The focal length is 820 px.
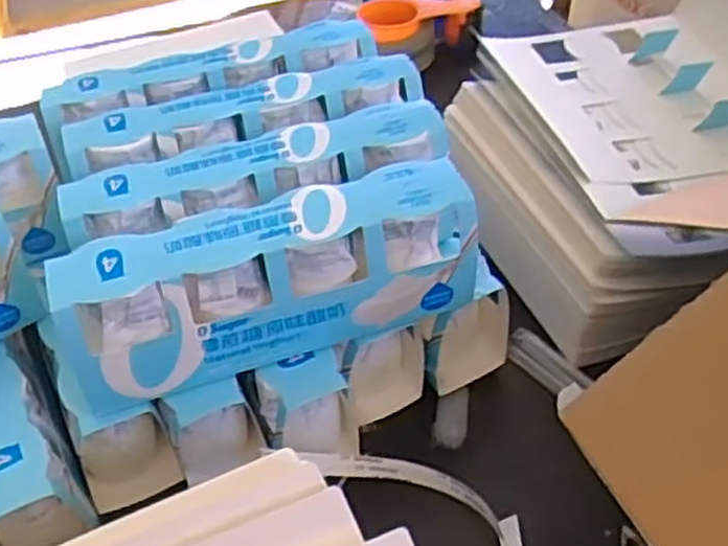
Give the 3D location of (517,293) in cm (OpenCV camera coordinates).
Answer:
(13.3, 1.8, 72.2)

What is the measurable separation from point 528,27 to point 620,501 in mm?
733

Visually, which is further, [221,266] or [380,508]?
[380,508]

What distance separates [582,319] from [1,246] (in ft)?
1.389

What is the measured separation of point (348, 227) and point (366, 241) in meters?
0.014

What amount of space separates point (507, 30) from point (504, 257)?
1.506 ft

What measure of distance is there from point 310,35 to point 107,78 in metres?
0.165

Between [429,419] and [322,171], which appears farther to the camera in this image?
[429,419]

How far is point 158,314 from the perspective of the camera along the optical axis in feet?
1.630

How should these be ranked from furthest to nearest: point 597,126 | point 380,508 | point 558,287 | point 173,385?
point 597,126, point 558,287, point 380,508, point 173,385

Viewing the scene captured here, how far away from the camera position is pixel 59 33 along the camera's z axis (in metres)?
2.391

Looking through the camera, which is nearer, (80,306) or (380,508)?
(80,306)

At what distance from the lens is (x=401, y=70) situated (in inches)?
25.03

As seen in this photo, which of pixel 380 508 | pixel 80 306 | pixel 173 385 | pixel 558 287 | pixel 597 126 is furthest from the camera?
pixel 597 126

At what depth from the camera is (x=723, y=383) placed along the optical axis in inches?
18.03

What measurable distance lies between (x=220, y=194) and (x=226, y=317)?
0.291 ft

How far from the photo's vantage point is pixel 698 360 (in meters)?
0.467

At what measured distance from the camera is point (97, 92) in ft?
2.047

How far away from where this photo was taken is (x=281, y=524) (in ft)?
1.450

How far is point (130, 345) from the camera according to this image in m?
0.500

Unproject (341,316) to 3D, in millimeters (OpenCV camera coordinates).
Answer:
(-15, 29, 545)

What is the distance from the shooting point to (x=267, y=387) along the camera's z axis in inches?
21.58

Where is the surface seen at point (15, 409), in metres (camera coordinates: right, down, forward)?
(-0.230, 0.090, 0.537)
